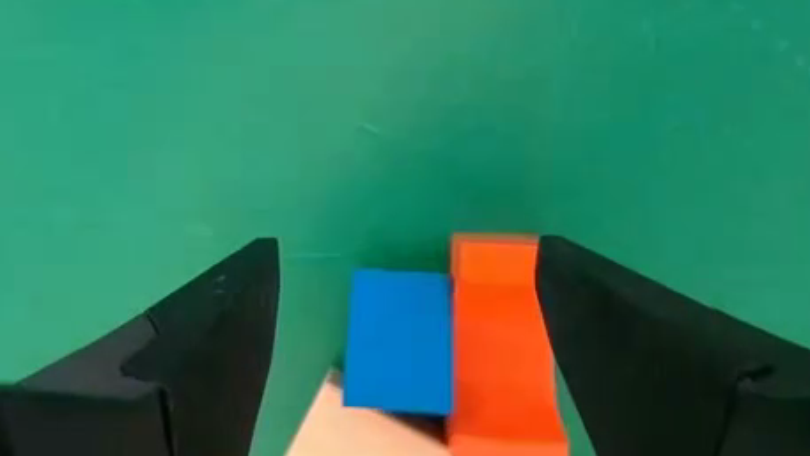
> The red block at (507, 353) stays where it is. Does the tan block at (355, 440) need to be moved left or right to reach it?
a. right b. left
a
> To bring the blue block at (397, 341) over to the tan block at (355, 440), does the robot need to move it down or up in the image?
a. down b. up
a
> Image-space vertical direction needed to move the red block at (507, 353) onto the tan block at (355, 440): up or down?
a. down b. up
a
